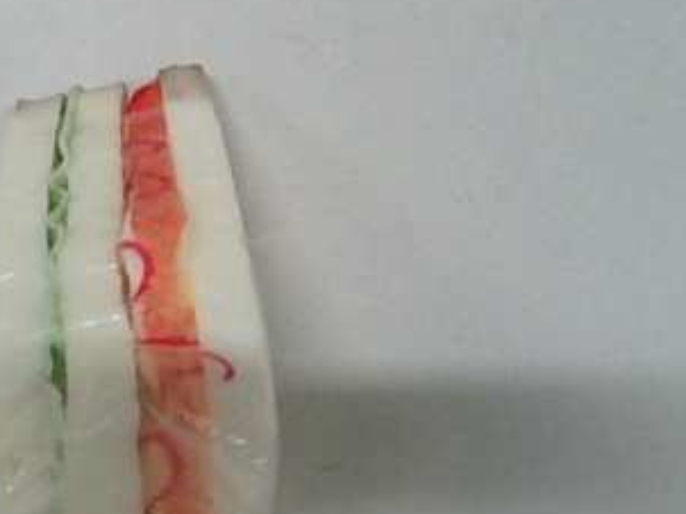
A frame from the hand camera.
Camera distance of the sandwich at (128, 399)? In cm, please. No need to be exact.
roughly 15 cm
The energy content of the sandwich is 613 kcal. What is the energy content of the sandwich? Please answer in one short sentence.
The energy content of the sandwich is 613 kcal.
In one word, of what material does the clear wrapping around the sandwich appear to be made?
Plastic
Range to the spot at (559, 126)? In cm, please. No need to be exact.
roughly 23 cm
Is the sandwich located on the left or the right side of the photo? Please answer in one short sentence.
The sandwich is on the left side of the photo.
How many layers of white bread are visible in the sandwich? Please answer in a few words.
Three layers of bread
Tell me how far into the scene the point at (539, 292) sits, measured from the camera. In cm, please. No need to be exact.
roughly 23 cm
